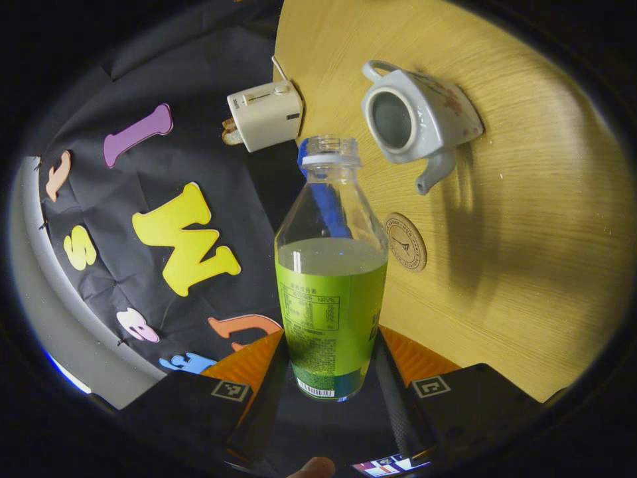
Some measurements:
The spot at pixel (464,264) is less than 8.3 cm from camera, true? no
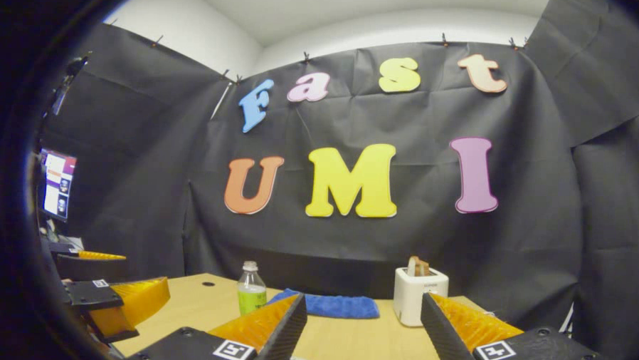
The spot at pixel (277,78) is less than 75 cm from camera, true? no
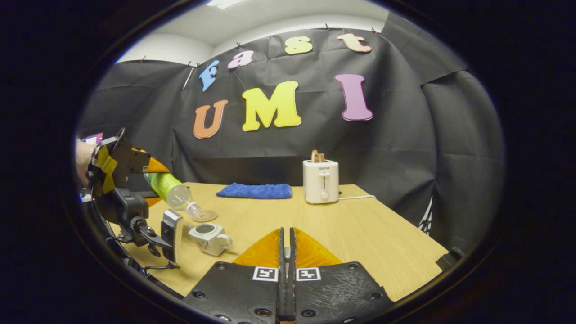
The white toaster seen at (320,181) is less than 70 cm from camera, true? yes
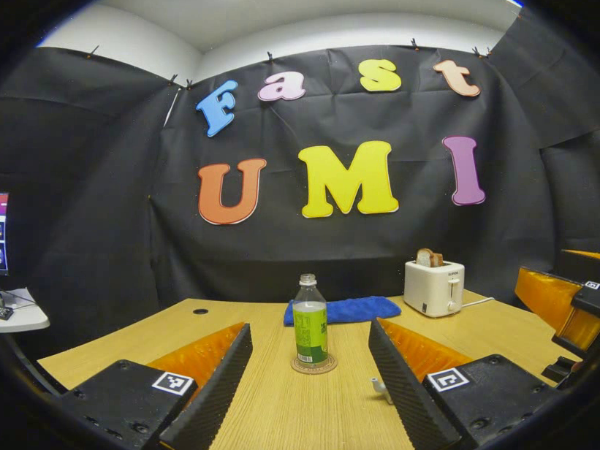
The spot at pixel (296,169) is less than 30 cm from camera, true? no
